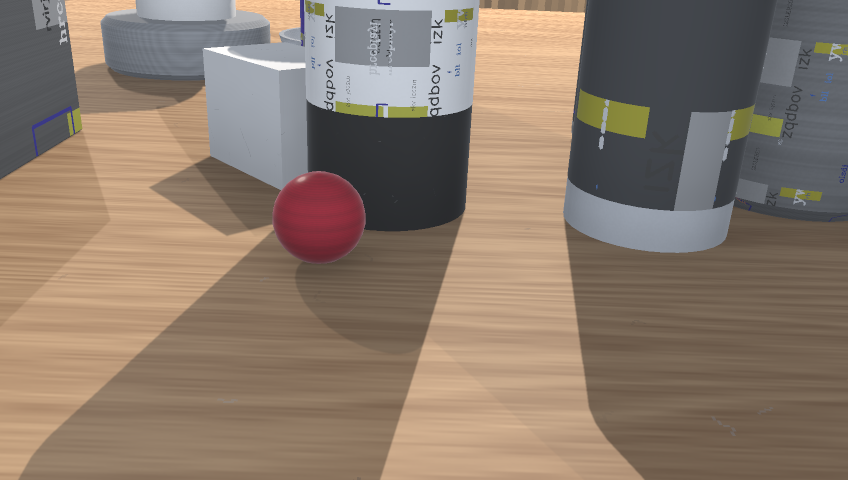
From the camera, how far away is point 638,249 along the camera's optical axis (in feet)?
0.825

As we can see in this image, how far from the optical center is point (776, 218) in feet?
0.938

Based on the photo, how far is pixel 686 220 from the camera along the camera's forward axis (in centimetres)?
24.6

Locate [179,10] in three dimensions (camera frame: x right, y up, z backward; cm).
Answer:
(-15.9, 14.9, -48.4)

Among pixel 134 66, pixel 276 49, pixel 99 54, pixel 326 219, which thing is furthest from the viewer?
pixel 99 54

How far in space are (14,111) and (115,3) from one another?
2.172 feet

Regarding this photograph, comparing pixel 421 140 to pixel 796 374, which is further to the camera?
pixel 421 140

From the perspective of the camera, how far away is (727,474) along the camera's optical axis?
0.483 ft

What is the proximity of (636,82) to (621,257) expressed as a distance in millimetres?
56

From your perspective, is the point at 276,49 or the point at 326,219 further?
the point at 276,49

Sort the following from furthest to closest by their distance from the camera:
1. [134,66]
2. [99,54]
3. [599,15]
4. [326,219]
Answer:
[99,54], [134,66], [599,15], [326,219]

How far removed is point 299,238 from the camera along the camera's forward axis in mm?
216

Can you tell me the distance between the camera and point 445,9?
23.5cm

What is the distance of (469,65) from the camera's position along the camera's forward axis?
0.829 ft

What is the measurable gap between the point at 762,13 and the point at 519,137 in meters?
0.167

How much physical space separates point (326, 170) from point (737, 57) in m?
0.137

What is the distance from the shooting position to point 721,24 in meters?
0.222

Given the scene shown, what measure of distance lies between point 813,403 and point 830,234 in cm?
12.4

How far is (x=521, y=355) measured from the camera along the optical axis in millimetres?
186

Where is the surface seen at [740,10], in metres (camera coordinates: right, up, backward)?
(0.094, 0.068, -0.221)

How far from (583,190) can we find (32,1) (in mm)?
239

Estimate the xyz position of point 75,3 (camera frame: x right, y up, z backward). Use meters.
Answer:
(-0.406, 0.276, -0.868)
